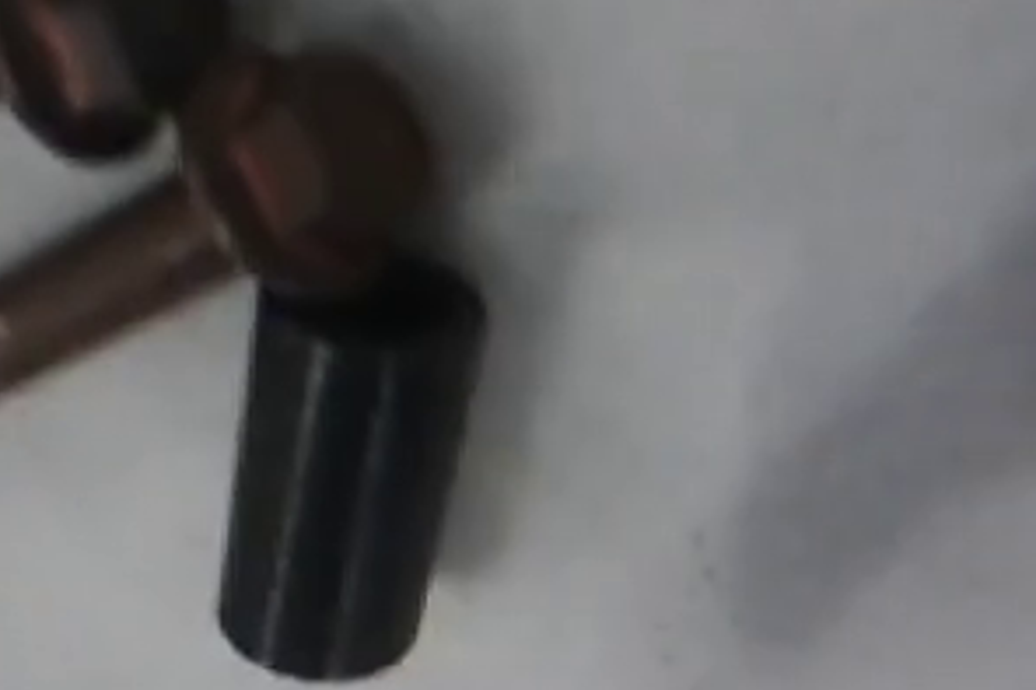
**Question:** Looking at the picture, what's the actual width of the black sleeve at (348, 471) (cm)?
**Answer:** 1.7 cm

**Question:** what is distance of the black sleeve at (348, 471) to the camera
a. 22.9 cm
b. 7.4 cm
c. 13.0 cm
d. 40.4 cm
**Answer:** c.

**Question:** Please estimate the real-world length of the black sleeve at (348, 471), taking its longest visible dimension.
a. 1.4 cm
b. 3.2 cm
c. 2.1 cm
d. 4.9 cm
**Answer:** b.

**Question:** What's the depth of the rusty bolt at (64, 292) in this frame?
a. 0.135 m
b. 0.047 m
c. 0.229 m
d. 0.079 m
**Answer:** a.

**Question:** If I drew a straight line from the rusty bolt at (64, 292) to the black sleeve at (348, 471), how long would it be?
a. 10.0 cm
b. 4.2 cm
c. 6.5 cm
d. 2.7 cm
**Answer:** d.

